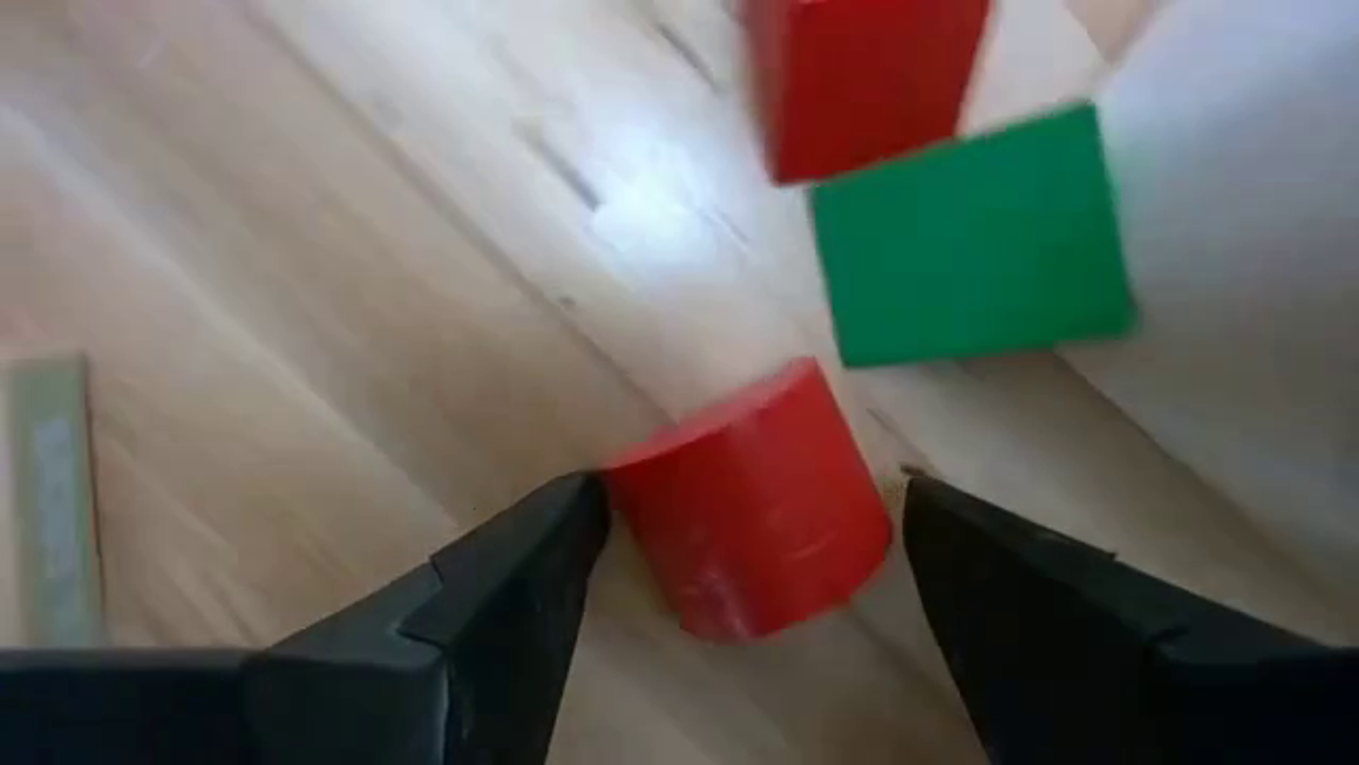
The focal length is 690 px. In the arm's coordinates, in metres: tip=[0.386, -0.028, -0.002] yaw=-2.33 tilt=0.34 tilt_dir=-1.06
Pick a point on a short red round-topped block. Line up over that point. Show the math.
Short red round-topped block: at (748, 528)
Where the gripper would land: (755, 502)
Offset right in the image ~ -0.004 m
Offset up in the image ~ 0.000 m
Image right, in the arm's axes = (cos(yaw), sin(yaw)) = (cos(-2.33), sin(-2.33)) = (-0.688, -0.725)
Image up, in the arm's axes = (-sin(yaw), cos(yaw)) = (0.725, -0.688)
Move = offset right * image right + offset up * image up = -0.004 * (-0.688, -0.725) + 0.000 * (0.725, -0.688) = (0.003, 0.003) m
Target = tip + move = (0.386, -0.028) + (0.003, 0.003) = (0.389, -0.025) m
Length of the move = sqrt(0.003**2 + 0.003**2) = 0.004 m
Lined up to begin with (within 0.02 m)? 0.004 < 0.02, so yes
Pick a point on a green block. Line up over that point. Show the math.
Green block: at (967, 234)
Where the gripper would land: (755, 502)
Offset right in the image ~ 0.026 m
Offset up in the image ~ 0.040 m
Image right, in the arm's axes = (cos(yaw), sin(yaw)) = (cos(-2.33), sin(-2.33)) = (-0.688, -0.725)
Image up, in the arm's axes = (-sin(yaw), cos(yaw)) = (0.725, -0.688)
Move = offset right * image right + offset up * image up = 0.026 * (-0.688, -0.725) + 0.040 * (0.725, -0.688) = (0.011, -0.046) m
Target = tip + move = (0.386, -0.028) + (0.011, -0.046) = (0.397, -0.074) m
Length of the move = sqrt(0.011**2 + (-0.046)**2) = 0.047 m
Lined up to begin with (within 0.02 m)? 0.047 >= 0.02, so no
